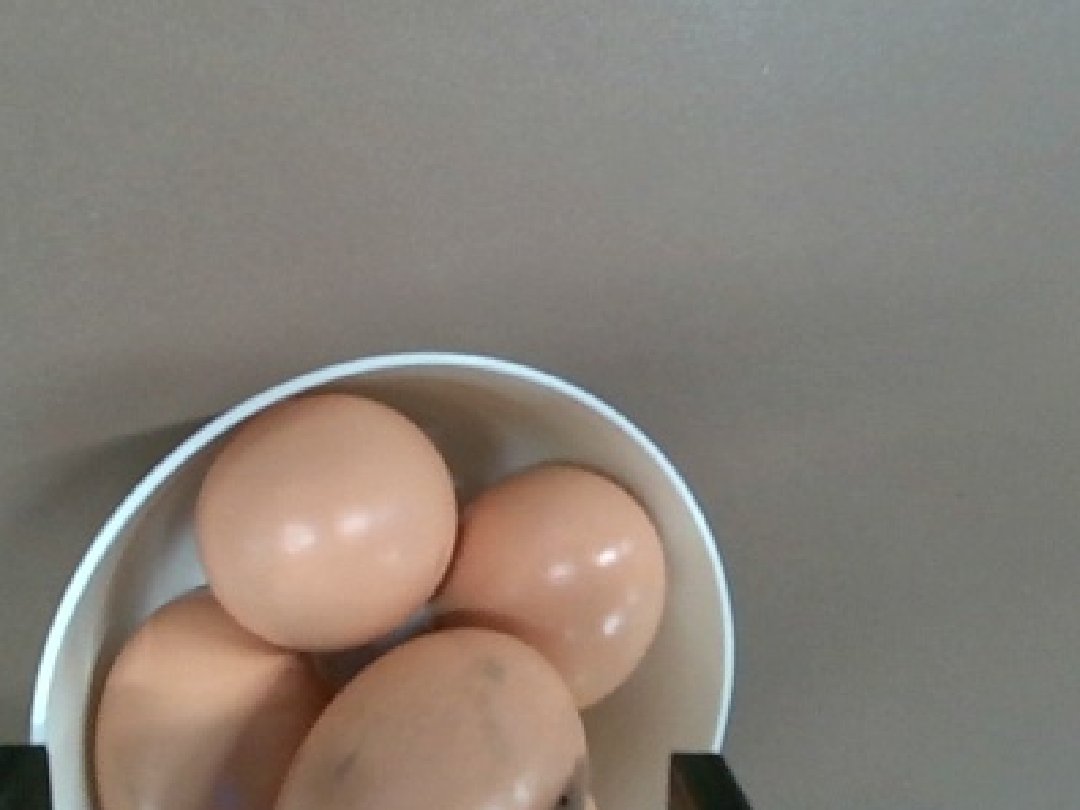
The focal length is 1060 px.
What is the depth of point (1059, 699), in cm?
28.2
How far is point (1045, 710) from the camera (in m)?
0.280
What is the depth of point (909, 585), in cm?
26.0
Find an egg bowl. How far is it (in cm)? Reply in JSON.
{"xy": [500, 415], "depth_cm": 19.3}
